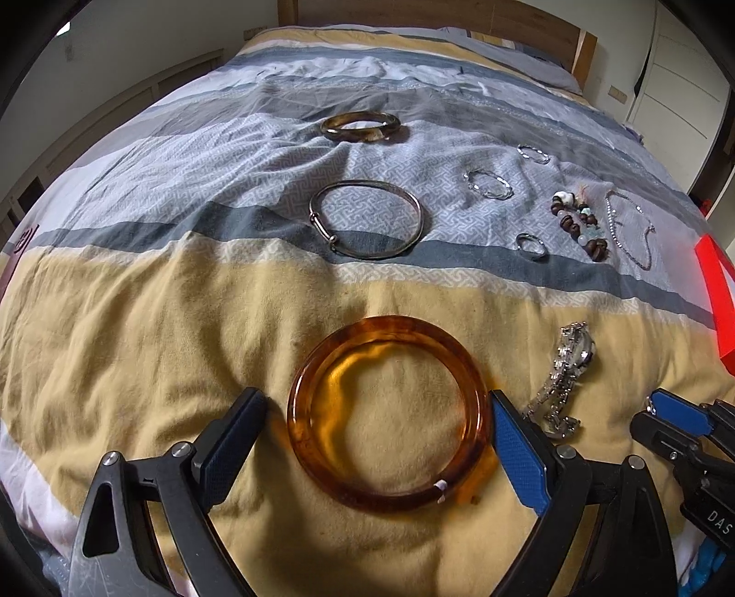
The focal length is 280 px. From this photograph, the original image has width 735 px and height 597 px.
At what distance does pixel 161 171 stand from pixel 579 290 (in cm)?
34.7

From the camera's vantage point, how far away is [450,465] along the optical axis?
3.47 inches

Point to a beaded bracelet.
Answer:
[581,225]

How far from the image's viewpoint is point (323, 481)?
0.269 feet

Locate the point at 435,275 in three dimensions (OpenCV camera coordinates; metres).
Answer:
(0.030, -0.019, 0.136)

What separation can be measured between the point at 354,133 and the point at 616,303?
0.24 m

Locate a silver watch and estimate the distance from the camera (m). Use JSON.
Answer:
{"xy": [565, 368], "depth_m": 0.109}

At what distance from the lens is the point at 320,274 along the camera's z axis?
5.11 inches

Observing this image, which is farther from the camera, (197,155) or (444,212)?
(197,155)

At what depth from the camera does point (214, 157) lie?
0.19 m

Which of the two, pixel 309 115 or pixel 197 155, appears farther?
pixel 309 115

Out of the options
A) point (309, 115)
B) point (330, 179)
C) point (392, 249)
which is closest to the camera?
point (392, 249)

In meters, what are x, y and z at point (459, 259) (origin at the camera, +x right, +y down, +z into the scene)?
(0.045, -0.028, 0.144)

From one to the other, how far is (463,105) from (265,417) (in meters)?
0.42

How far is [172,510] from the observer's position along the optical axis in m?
0.04

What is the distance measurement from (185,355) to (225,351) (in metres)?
0.02

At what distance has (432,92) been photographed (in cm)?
31.6

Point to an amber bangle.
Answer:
(391, 324)

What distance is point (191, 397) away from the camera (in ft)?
0.31

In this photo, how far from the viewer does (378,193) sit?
17.0 centimetres

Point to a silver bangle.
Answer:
(416, 207)

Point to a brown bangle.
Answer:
(361, 126)
